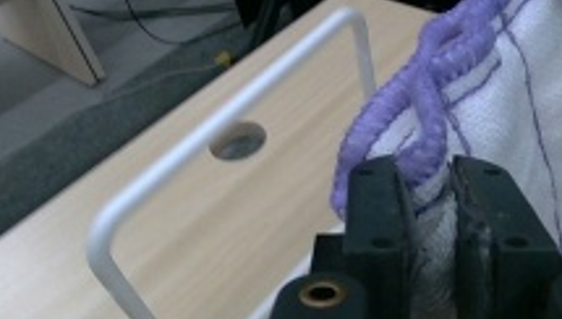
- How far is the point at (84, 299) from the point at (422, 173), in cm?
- Around 37.4 cm
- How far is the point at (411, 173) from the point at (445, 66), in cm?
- Around 2.6 cm
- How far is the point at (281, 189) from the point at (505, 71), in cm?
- Around 34.5 cm
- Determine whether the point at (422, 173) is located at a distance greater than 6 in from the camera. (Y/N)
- N
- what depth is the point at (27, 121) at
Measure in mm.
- Around 1661 mm
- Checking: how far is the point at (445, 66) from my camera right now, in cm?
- Around 10.6 cm
